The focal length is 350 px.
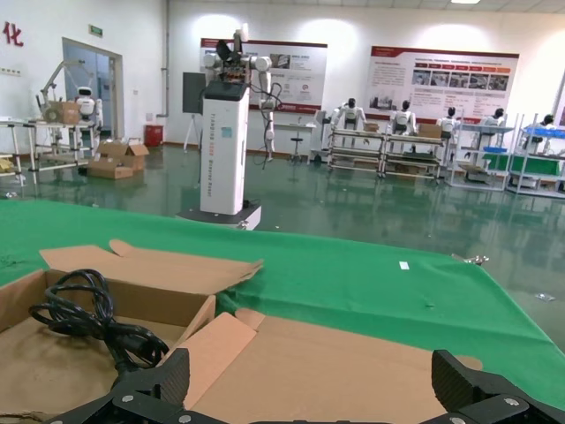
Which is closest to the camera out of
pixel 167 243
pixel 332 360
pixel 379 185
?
pixel 332 360

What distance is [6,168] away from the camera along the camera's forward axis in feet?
12.323

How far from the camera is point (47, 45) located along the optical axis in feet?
15.524

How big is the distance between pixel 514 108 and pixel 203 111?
609.6cm

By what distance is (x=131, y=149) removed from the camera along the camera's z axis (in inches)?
191.91

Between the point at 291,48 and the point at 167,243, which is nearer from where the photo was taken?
the point at 167,243

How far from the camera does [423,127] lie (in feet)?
19.890

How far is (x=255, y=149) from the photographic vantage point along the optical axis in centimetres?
624.9

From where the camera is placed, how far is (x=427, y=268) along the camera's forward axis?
0.689 m

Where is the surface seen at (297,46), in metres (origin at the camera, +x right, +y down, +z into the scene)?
(0.235, -3.115, 6.400)

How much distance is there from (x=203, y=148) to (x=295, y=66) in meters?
4.671

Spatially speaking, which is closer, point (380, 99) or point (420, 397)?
point (420, 397)

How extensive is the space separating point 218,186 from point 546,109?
21.134 feet

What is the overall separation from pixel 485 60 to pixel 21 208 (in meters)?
7.220

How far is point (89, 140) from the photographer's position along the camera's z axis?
5056 mm

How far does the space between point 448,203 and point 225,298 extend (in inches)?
183.56

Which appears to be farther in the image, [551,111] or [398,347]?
[551,111]

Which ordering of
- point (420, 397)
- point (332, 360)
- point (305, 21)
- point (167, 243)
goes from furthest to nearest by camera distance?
point (305, 21) > point (167, 243) > point (332, 360) > point (420, 397)

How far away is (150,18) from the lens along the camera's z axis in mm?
6383

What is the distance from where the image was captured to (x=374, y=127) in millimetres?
6303

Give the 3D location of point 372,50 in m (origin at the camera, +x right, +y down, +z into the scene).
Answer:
(1.615, -2.977, 6.271)

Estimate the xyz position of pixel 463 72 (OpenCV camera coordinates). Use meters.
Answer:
(3.204, -2.532, 6.147)

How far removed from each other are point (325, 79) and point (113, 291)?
261.19 inches
